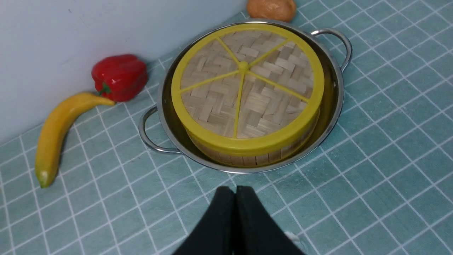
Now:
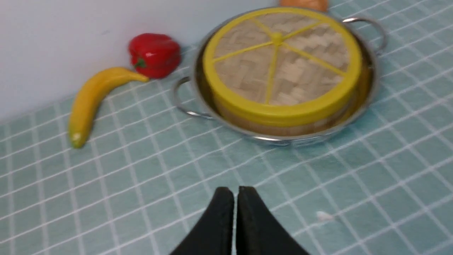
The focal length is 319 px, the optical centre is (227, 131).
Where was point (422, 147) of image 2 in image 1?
[380, 158]
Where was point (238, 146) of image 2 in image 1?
[209, 171]
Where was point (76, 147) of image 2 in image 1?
[44, 186]
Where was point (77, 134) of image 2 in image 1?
[45, 172]
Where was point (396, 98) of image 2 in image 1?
[358, 108]
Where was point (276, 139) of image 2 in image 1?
[244, 172]
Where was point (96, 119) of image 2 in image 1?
[64, 152]
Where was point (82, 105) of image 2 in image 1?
[45, 140]
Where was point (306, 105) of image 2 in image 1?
[271, 138]
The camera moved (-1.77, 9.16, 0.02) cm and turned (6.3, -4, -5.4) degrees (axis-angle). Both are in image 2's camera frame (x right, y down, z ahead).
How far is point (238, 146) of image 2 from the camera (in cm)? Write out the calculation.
Match in image 1: (209, 171)
Lens distortion: small
Corrected for the turn = (209, 171) rotated by (-6.3, 4, 5.4) degrees = (226, 206)
Parallax in y = 206 - 146 = 60 px
Pixels from centre = 206 - 131 = 75 px
Depth = (focal length * move down - pixels from centre * move ahead) / parallax = (319 * 9.16 - 75 * 0.02) / 60 = (2922.04 - 1.5) / 60 = 2920.54 / 60 = 48.7 cm
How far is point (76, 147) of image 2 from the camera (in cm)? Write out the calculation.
Match in image 1: (44, 186)
Lens distortion: small
Corrected for the turn = (44, 186) rotated by (-6.3, 4, 5.4) degrees = (63, 204)
Parallax in y = 204 - 147 = 57 px
Pixels from centre = 204 - 131 = 73 px
Depth = (focal length * move down - pixels from centre * move ahead) / parallax = (319 * 9.16 - 73 * 0.02) / 57 = (2922.04 - 1.46) / 57 = 2920.58 / 57 = 51.2 cm
